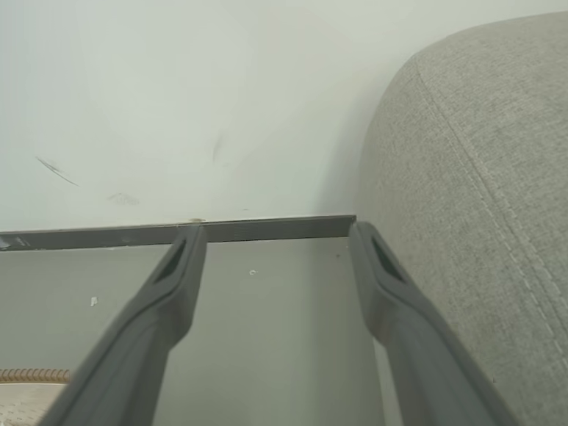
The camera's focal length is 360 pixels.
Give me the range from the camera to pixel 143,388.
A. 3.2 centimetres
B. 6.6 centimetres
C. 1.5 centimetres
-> B
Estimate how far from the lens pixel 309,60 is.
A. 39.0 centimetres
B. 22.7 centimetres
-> A
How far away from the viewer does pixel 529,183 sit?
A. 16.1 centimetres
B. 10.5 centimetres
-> A
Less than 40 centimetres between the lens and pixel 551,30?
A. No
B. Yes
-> B
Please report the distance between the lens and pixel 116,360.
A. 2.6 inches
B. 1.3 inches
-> A
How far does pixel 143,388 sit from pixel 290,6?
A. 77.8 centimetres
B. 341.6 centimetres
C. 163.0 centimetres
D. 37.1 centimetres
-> D
